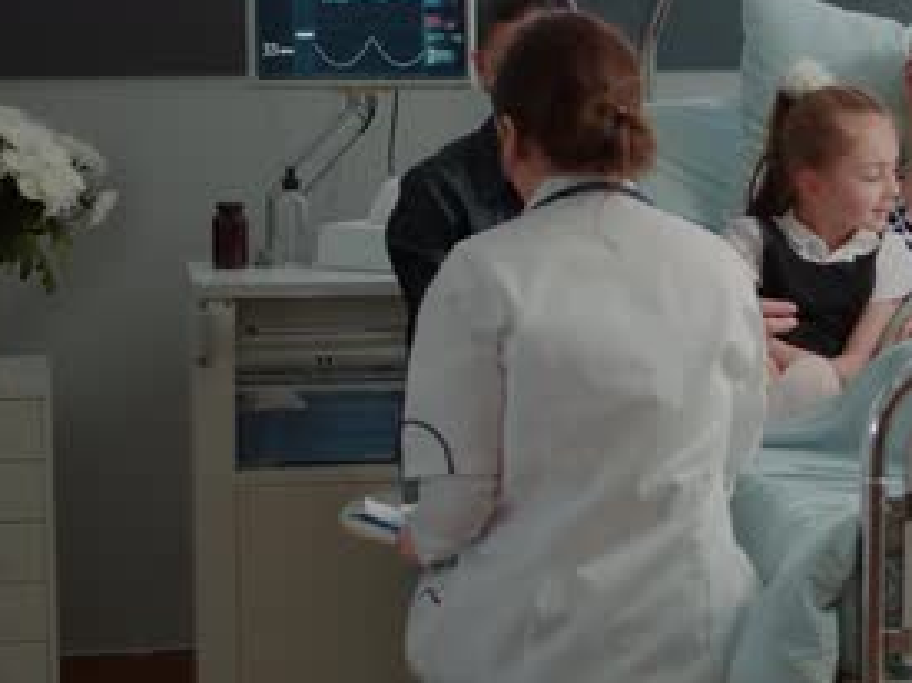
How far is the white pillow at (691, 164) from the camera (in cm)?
446.1
